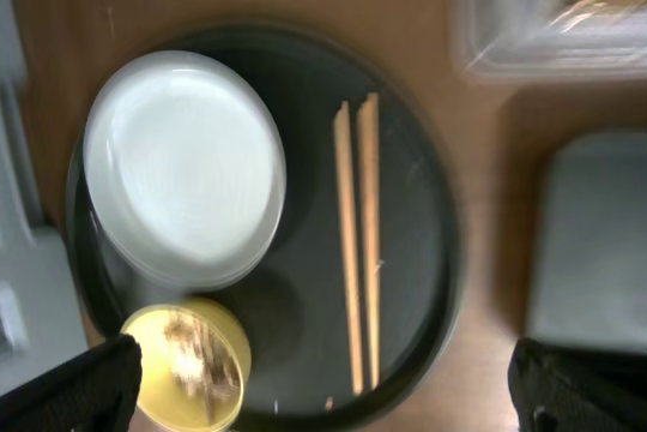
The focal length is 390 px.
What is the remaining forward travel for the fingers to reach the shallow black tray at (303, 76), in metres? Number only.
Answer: 0.248
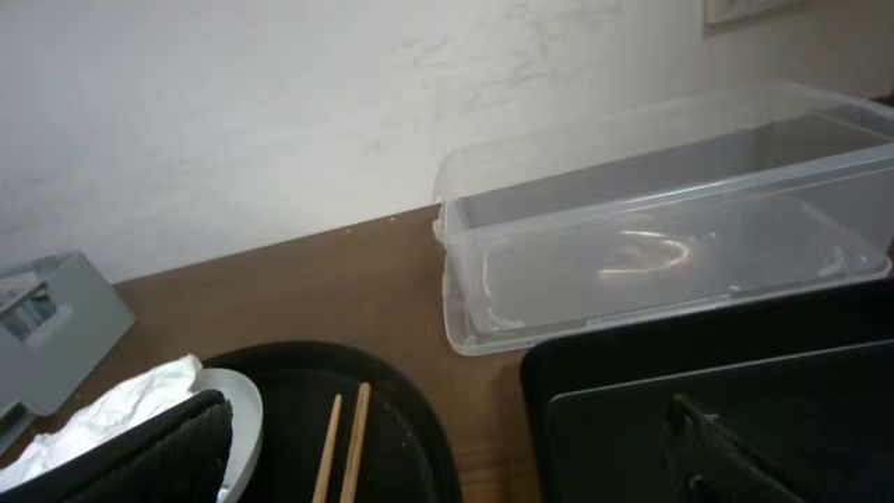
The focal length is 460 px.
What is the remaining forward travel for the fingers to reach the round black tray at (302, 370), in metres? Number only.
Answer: 0.232
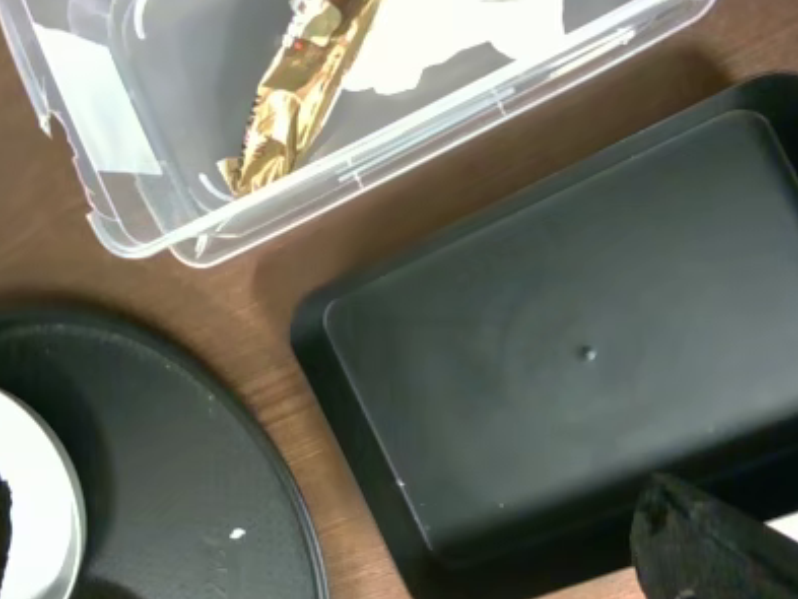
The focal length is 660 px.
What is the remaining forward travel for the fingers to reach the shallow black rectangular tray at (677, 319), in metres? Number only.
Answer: 0.221
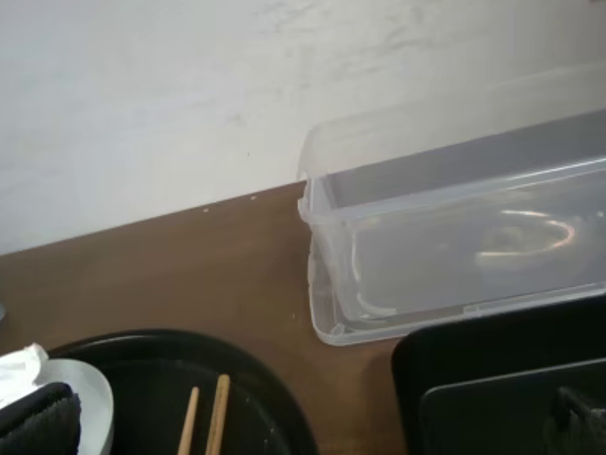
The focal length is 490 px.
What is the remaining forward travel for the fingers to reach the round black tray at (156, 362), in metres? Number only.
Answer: 0.231
